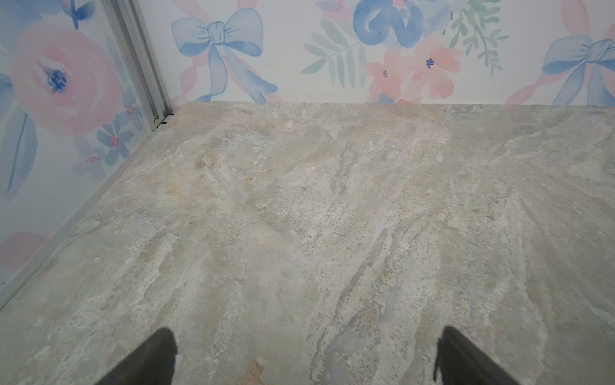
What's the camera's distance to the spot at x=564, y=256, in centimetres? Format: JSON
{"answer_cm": 23.0}
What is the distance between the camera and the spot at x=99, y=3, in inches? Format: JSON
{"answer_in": 14.3}
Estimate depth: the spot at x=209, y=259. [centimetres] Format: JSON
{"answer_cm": 23.2}
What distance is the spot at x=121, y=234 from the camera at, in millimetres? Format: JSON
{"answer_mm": 253}
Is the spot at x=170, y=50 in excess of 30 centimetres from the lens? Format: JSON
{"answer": true}
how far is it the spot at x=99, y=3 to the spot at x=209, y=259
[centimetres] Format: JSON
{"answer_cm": 37.7}
